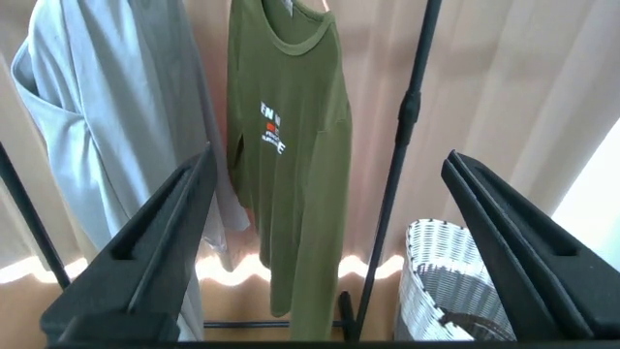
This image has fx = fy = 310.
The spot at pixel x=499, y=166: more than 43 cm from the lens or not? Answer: yep
